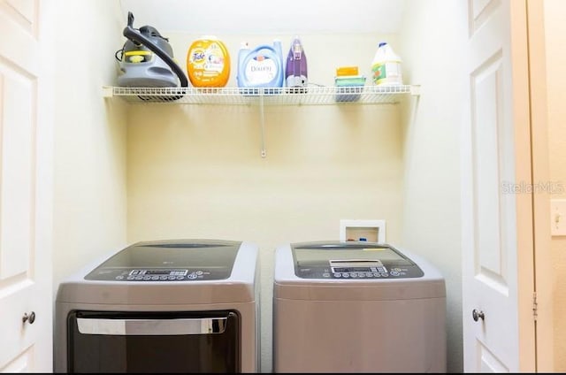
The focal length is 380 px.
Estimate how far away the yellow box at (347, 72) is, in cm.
188.0
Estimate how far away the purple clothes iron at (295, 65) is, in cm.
186.5
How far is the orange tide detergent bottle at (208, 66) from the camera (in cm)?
185.8
